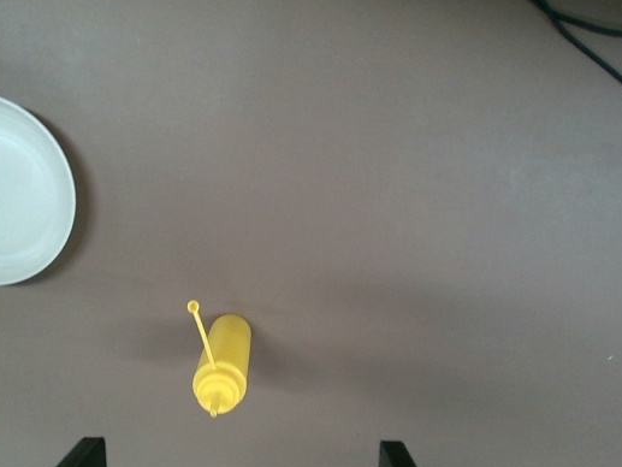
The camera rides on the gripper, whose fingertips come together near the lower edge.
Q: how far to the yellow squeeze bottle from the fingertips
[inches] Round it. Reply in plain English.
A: approx 10 inches
